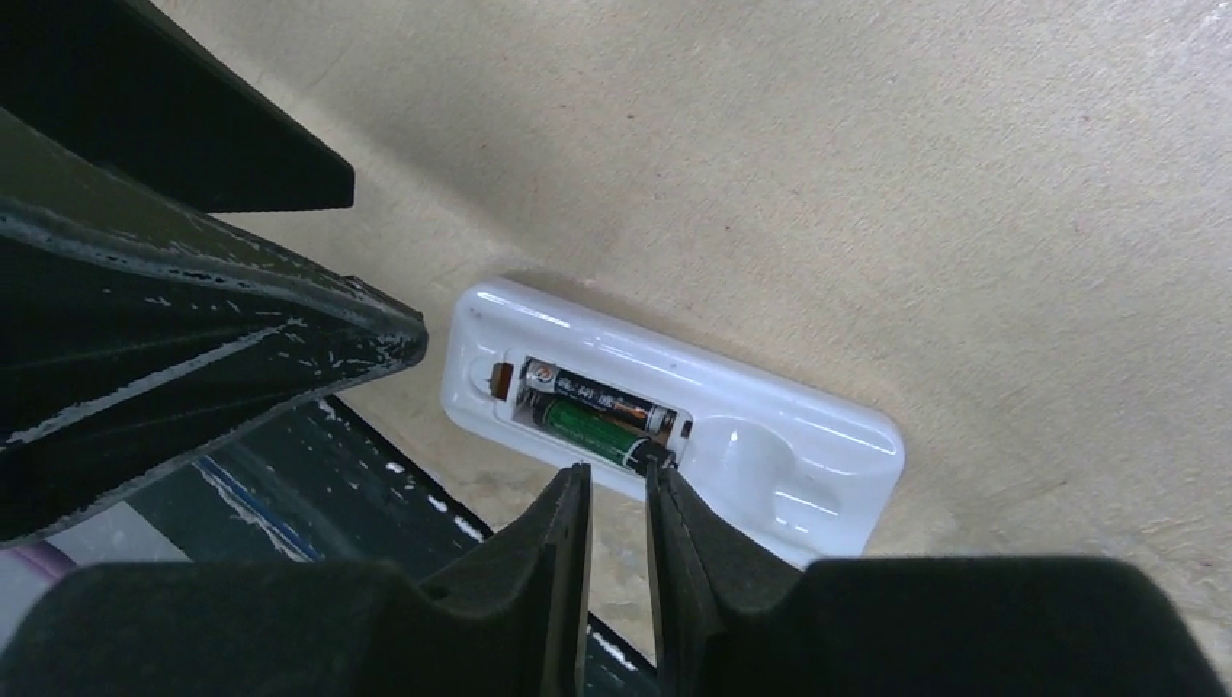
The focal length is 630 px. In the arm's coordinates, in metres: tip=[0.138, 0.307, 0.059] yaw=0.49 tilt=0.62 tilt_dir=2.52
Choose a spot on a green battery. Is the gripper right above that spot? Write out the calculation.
Green battery: at (567, 420)
Spot straight below the gripper: (652, 425)
Gap right in the picture ≈ -0.024 m
Gap up in the picture ≈ 0.000 m
Picture right, in the arm's axes = (cos(yaw), sin(yaw)) = (cos(0.49), sin(0.49)) = (0.882, 0.471)
Picture up, in the arm's axes = (-sin(yaw), cos(yaw)) = (-0.471, 0.882)
Move = gap right · picture right + gap up · picture up = -0.024 · (0.882, 0.471) + 0.000 · (-0.471, 0.882) = (-0.021, -0.011) m
Target = tip + move = (0.138, 0.307) + (-0.021, -0.011) = (0.117, 0.296) m
Distance to move = √((-0.021)² + (-0.011)²) = 0.024 m
Lined up (within 0.02 m)? 0.024 ≥ 0.02, so no
